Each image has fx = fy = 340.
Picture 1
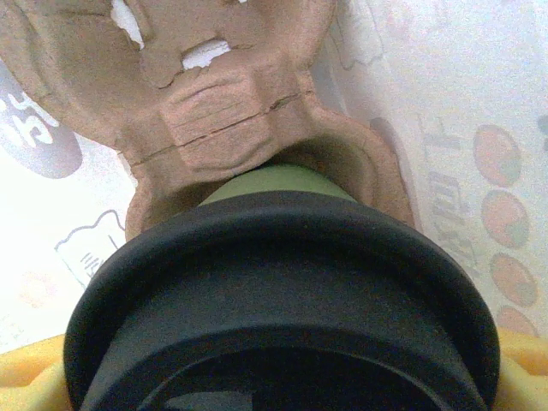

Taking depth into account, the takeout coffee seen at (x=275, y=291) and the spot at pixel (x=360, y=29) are 13 cm apart.
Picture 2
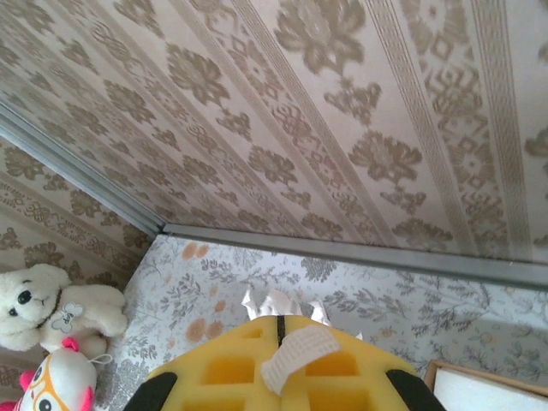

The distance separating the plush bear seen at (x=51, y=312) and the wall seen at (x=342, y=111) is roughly 60 cm.
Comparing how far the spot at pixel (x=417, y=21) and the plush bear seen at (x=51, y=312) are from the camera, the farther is the plush bear seen at (x=51, y=312).
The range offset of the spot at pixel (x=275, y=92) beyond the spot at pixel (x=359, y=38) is 8 cm.
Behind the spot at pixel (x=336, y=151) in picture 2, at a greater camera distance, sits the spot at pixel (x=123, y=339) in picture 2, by 29 cm.
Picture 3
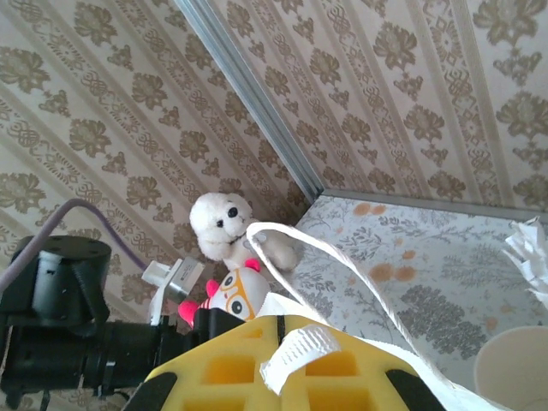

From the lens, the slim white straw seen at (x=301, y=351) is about 7 cm away.
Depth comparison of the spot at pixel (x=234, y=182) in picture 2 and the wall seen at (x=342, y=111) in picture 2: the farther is the spot at pixel (x=234, y=182) in picture 2.
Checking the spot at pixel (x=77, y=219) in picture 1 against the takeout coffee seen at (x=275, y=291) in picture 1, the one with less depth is the takeout coffee seen at (x=275, y=291) in picture 1.
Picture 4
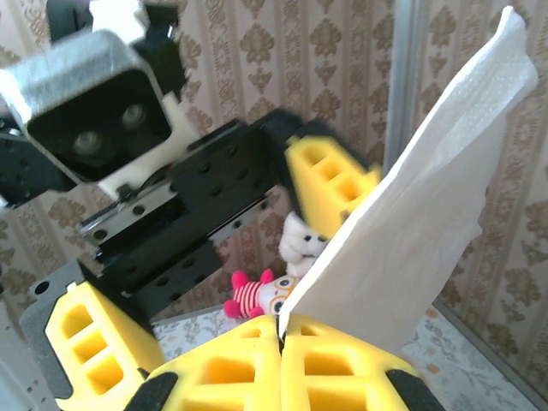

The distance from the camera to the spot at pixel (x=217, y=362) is 7 cm.
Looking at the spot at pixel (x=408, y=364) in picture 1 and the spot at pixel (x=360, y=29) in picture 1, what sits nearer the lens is the spot at pixel (x=408, y=364) in picture 1.
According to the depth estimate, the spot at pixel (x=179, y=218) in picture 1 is 6 cm from the camera.
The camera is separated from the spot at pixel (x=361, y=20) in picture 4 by 67 cm.
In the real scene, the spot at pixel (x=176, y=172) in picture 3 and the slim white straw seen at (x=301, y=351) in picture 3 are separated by 67 cm, point to point.
